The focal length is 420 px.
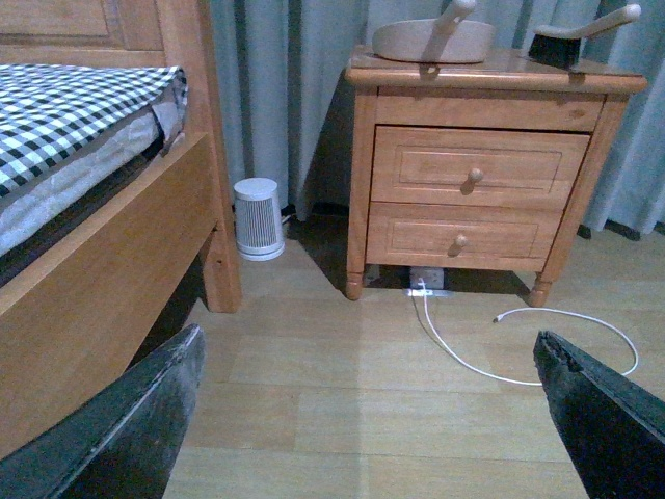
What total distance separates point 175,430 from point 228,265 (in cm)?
78.3

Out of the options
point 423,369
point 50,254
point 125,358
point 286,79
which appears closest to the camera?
point 50,254

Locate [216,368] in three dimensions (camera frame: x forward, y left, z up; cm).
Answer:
(78.4, 21.8, -21.5)

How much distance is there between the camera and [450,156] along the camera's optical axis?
0.751 metres

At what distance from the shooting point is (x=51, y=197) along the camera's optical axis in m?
0.371

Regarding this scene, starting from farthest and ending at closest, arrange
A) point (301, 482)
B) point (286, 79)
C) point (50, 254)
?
point (286, 79) → point (301, 482) → point (50, 254)

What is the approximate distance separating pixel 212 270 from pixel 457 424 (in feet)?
1.792

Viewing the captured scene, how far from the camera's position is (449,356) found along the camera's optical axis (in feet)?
2.651

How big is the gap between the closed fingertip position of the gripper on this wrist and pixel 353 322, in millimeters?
794

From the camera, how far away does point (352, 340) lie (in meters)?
0.842

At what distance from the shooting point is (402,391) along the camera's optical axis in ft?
2.422

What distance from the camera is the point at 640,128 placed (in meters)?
0.949

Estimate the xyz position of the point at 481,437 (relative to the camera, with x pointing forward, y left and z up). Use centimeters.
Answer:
(66.4, -24.2, -29.4)

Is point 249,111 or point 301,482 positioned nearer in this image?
point 301,482

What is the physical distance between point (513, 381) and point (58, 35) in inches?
38.15

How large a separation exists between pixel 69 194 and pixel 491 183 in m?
0.671

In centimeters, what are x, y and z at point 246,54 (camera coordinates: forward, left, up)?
(97.4, 20.0, 47.3)

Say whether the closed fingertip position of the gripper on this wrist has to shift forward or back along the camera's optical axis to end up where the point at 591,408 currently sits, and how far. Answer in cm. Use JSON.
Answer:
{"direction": "back", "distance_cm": 2.1}

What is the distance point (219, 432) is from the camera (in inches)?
26.38

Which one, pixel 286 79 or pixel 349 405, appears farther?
pixel 286 79

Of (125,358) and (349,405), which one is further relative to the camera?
(349,405)

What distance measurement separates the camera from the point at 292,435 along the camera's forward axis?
670 millimetres

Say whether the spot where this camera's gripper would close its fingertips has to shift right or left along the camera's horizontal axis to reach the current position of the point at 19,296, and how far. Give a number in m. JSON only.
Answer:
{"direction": "left", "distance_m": 0.241}

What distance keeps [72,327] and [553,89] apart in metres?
0.745

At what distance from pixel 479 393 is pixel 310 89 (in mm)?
761

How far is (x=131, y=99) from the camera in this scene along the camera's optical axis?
501mm

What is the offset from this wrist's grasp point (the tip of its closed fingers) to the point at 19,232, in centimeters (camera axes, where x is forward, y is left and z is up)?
(23.5, 26.5, 4.0)
